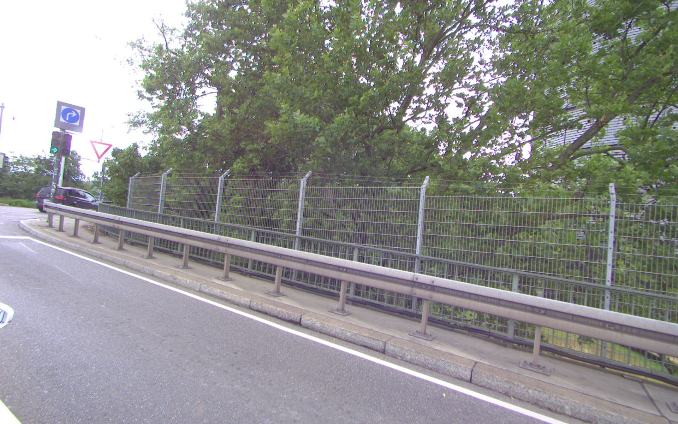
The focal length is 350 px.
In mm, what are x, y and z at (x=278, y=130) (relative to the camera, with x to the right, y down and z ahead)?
(-1455, -2052, 8211)

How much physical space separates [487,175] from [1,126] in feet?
97.2

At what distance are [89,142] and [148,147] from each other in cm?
502

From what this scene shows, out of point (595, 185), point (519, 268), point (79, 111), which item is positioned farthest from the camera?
point (79, 111)

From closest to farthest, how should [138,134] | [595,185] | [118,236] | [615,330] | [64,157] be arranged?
[615,330] < [595,185] < [118,236] < [138,134] < [64,157]

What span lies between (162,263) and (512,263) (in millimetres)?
7092

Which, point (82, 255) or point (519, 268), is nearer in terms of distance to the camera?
point (519, 268)

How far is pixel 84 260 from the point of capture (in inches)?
302

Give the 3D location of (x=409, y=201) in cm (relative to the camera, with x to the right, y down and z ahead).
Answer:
(143, -39, 719)

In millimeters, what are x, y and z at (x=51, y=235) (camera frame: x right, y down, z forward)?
(-8354, 386, 10065)

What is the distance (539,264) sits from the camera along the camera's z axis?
569 centimetres

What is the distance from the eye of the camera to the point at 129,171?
50.7 feet

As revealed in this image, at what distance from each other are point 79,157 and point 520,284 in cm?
5393

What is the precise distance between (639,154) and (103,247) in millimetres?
11858

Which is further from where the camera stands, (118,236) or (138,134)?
(138,134)

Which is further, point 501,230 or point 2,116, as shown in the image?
point 2,116

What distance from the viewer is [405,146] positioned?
721 cm

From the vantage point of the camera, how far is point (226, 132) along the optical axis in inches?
459

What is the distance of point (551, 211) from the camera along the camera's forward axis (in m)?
5.60

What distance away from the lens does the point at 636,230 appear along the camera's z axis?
5.59 metres

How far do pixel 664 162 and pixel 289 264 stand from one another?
7130 millimetres

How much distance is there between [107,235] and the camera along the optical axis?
459 inches

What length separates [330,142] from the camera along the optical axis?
24.9 ft
